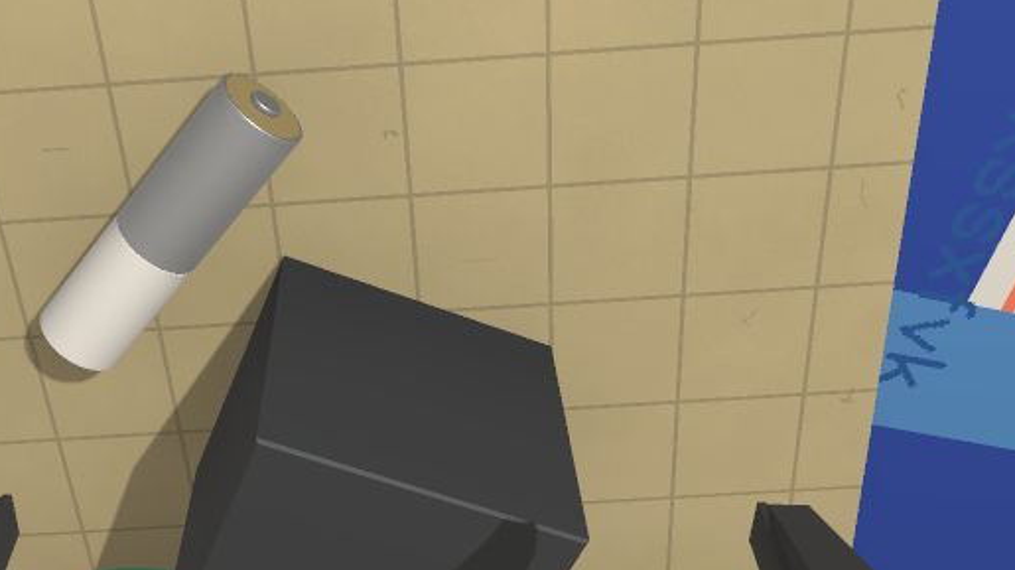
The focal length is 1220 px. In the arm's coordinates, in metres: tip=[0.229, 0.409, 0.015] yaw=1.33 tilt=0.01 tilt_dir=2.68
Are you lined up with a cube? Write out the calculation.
Cube: at (373, 513)
Where the gripper would land: (388, 151)
Offset right in the image ~ -0.002 m
Offset up in the image ~ -0.039 m
Image right, in the arm's axes = (cos(yaw), sin(yaw)) = (cos(1.33), sin(1.33)) = (0.238, 0.971)
Image up, in the arm's axes = (-sin(yaw), cos(yaw)) = (-0.971, 0.238)
Move = offset right * image right + offset up * image up = -0.002 * (0.238, 0.971) + (-0.039) * (-0.971, 0.238) = (0.037, -0.011) m
New position = tip + move = (0.229, 0.409) + (0.037, -0.011) = (0.266, 0.398) m
Length of the move = sqrt(0.037**2 + (-0.011)**2) = 0.039 m
Lined up (within 0.02 m)? 0.039 >= 0.02, so no
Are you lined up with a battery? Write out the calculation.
Battery: at (170, 221)
Where the gripper would land: (388, 151)
Offset right in the image ~ -0.040 m
Offset up in the image ~ -0.006 m
Image right, in the arm's axes = (cos(yaw), sin(yaw)) = (cos(1.33), sin(1.33)) = (0.238, 0.971)
Image up, in the arm's axes = (-sin(yaw), cos(yaw)) = (-0.971, 0.238)
Move = offset right * image right + offset up * image up = -0.040 * (0.238, 0.971) + (-0.006) * (-0.971, 0.238) = (-0.004, -0.040) m
New position = tip + move = (0.229, 0.409) + (-0.004, -0.040) = (0.225, 0.369) m
Length of the move = sqrt((-0.004)**2 + (-0.040)**2) = 0.040 m
Lined up (within 0.02 m)? 0.040 >= 0.02, so no
